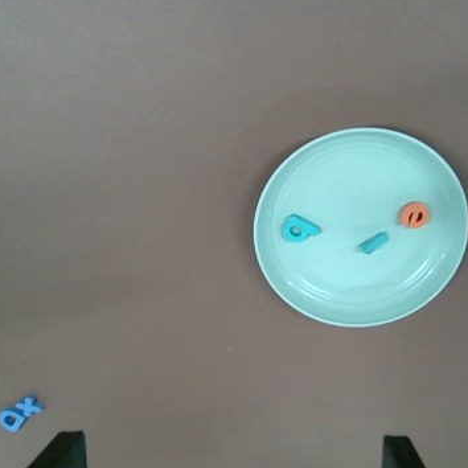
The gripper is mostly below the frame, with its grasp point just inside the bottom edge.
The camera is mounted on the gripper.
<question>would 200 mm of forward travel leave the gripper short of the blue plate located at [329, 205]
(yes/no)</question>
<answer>Yes</answer>
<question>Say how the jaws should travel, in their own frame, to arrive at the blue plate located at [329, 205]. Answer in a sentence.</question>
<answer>In the gripper's frame, the offset from the fingertips to the blue plate located at [329, 205] is 6.8 cm right, 7.4 cm up and 33.3 cm forward.</answer>
